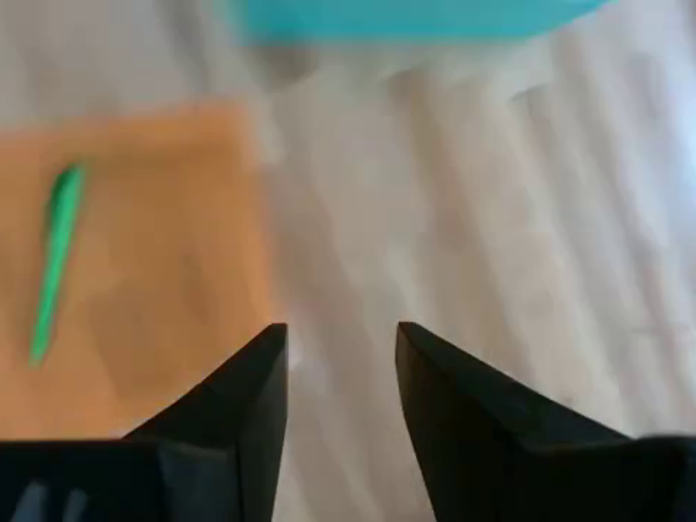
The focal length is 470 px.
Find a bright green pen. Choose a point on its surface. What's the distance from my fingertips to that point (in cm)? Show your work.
Where the fingertips would meet: at (350, 342), depth: about 10.9 cm
Bright green pen: at (70, 181), depth: about 32.5 cm
Forward = object depth - fingertip depth = 32.5 - 10.9 = 21.6 cm
Right of the fingertips: about -17.3 cm
Down from the fingertips: about -7.4 cm
Distance = sqrt(forward^2 + right^2 + down^2) = sqrt(21.6^2 + (-17.3)^2 + (-7.4)^2) = 28.6 cm
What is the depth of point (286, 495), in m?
0.348
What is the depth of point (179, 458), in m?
0.035
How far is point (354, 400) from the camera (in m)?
0.351
